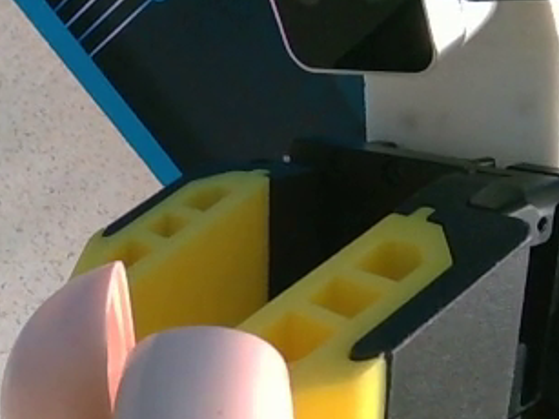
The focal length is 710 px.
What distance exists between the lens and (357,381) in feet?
0.319

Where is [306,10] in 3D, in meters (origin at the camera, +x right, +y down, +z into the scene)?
(0.006, -0.043, 0.159)

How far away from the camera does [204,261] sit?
0.485 feet

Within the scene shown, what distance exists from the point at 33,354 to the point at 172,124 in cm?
62.7

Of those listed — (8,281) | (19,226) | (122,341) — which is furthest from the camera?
(19,226)

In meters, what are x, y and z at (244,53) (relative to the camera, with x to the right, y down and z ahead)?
(-0.034, -0.144, 0.668)

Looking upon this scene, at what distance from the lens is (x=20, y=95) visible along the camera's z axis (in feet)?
1.798

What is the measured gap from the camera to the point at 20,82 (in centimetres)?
55.8

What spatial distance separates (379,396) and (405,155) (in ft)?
0.230

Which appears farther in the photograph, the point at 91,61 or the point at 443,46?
the point at 91,61

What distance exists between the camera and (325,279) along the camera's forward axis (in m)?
0.119

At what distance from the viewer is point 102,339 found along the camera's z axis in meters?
0.089

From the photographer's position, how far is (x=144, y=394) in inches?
2.77

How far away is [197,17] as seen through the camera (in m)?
0.664

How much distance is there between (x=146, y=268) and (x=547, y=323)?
7.7 cm

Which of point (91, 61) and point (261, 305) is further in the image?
point (91, 61)

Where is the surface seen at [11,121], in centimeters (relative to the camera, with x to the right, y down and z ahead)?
(-20.1, -6.7, 51.7)

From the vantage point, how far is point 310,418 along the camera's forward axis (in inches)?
3.87

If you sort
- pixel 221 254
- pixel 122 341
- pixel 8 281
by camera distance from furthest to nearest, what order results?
pixel 8 281, pixel 221 254, pixel 122 341

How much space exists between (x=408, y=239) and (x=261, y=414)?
6.0 centimetres

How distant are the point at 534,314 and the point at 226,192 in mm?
67

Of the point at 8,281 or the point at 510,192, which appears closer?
the point at 510,192

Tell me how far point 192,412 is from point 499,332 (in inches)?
2.59
